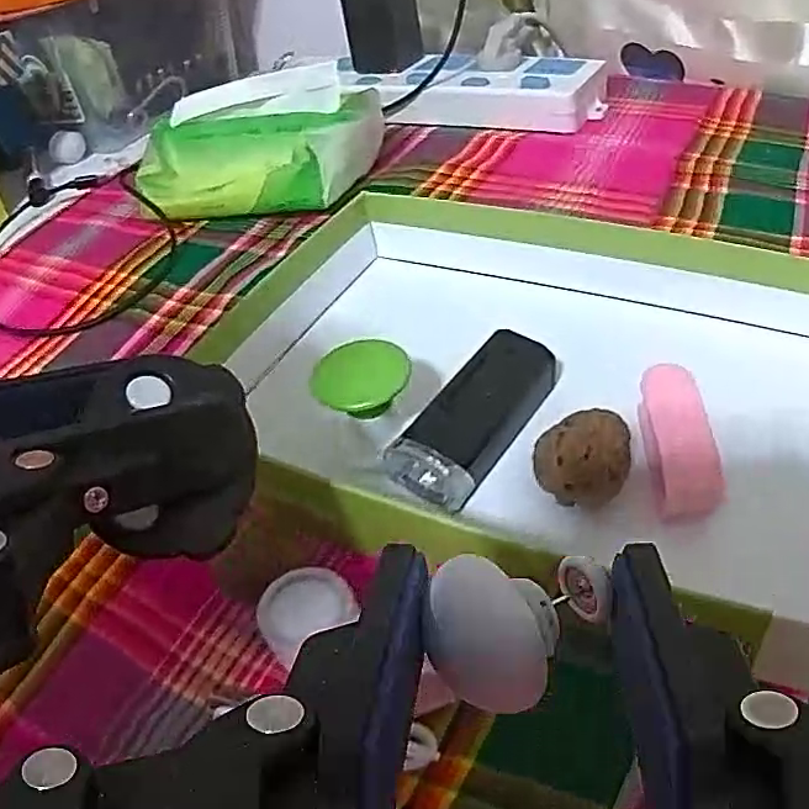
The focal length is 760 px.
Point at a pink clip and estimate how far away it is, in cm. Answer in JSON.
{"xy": [678, 456], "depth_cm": 21.4}
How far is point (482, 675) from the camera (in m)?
0.108
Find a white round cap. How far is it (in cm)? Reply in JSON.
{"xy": [305, 609], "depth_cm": 19.1}
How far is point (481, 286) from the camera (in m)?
0.322
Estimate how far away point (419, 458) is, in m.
0.226
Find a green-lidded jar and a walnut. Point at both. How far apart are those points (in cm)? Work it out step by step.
Green-lidded jar: pixel (358, 373), depth ~ 24.3 cm
Walnut: pixel (582, 456), depth ~ 21.5 cm
Difference across the image ~ 7.4 cm
Depth difference = 24.3 - 21.5 = 2.8 cm
Straight-line distance = sqrt(difference across the image**2 + depth difference**2) = sqrt(7.4**2 + 2.8**2) = 7.9 cm
